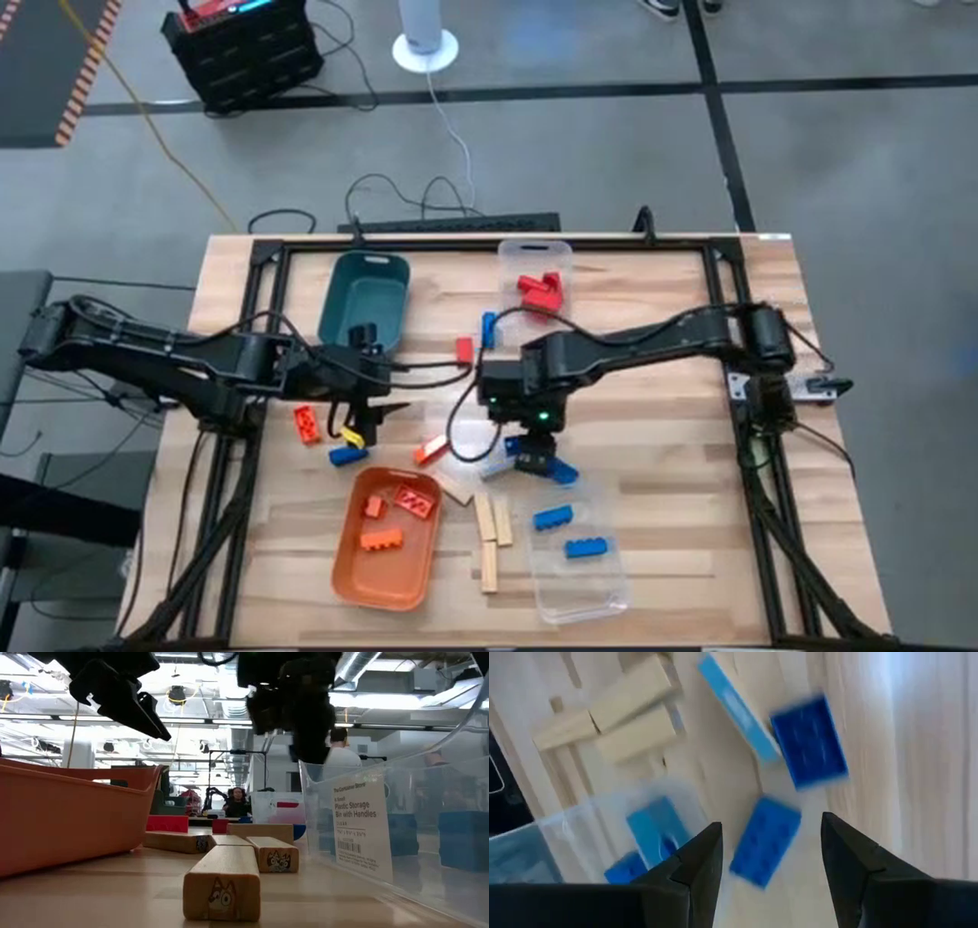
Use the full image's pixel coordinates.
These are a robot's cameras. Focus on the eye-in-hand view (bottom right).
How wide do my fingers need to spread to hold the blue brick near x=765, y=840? 3.3 centimetres
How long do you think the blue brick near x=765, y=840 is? 6.5 centimetres
